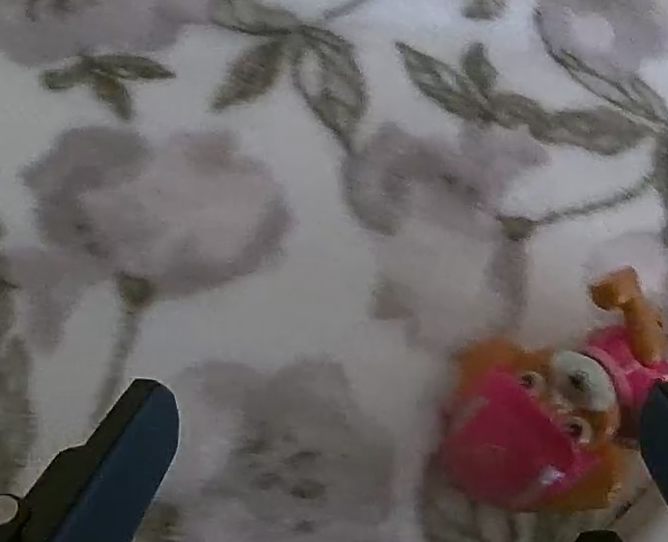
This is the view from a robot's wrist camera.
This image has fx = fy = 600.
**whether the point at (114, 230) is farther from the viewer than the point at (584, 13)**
No

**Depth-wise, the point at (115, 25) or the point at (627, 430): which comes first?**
The point at (627, 430) is closer to the camera.

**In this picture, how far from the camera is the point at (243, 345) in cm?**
Roughly 13.7 centimeters from the viewpoint.

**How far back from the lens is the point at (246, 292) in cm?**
Maybe 14.0 centimeters.

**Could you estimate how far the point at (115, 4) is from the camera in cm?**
The camera is 14.4 centimeters from the point at (115, 4).

